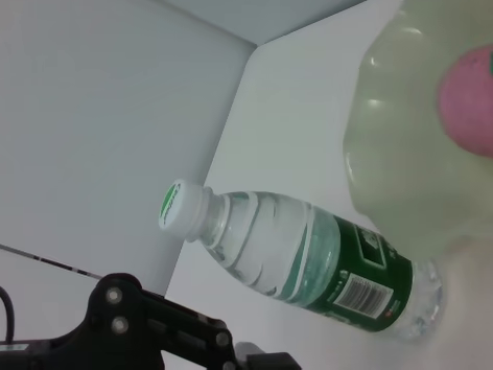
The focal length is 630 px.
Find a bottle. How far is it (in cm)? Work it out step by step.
Location: (290, 250)
Endpoints: (162, 204), (440, 304)
Span in pixels = sqrt((440 - 162)**2 + (304 - 204)**2) = 295 px
True span ~ 17.7 cm
Depth = focal length * true span / span in pixels = 630 * 17.7 / 295 = 37.8 cm
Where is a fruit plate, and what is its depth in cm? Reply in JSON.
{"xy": [430, 192], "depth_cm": 40.2}
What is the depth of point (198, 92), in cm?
83.8
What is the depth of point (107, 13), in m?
0.79
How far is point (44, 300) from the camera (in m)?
0.77
